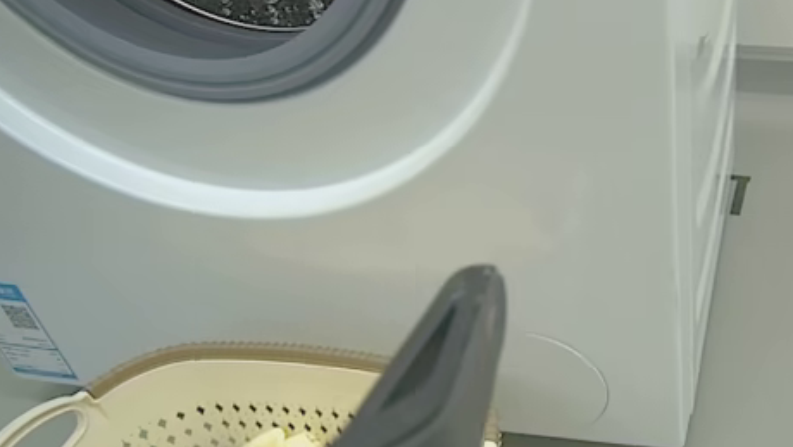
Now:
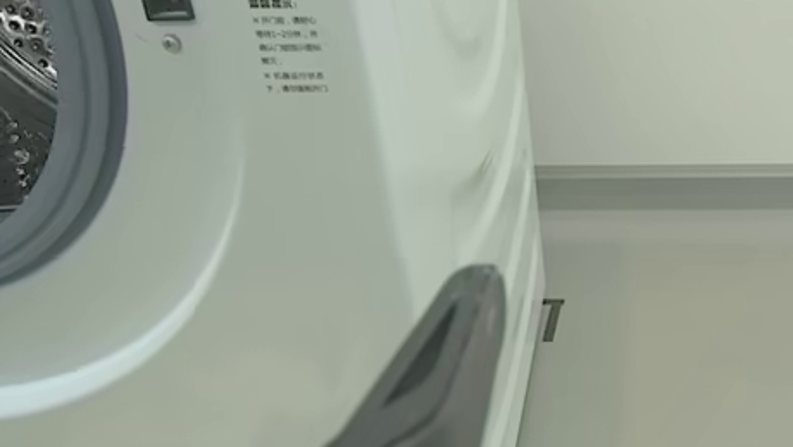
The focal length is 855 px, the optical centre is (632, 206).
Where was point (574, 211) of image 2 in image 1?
[769, 94]
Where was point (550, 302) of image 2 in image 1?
[737, 178]
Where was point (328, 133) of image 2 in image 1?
out of view
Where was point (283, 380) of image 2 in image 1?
[541, 202]
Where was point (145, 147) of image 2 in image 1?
out of view
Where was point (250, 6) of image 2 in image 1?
out of view
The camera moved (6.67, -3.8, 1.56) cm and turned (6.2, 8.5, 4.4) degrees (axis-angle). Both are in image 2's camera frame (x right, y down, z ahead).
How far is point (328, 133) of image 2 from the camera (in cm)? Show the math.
Same point in image 1: out of view, so can't triangulate
Depth by eye: about 39.4 cm
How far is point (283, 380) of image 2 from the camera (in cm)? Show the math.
Same point in image 1: (541, 202)
Lens distortion: small
Corrected for the turn = (541, 202) rotated by (-6.2, -8.5, -4.4) degrees = (412, 308)
Parallax in x = 412 - 283 = 129 px
Pixels from centre = 412 - 632 = -220 px
Depth = (focal length * move right - pixels from centre * move ahead) / parallax = (855 * 6.67 - (-220) * 1.56) / 129 = (5702.85 - (-343.2)) / 129 = 6046.05 / 129 = 46.9 cm
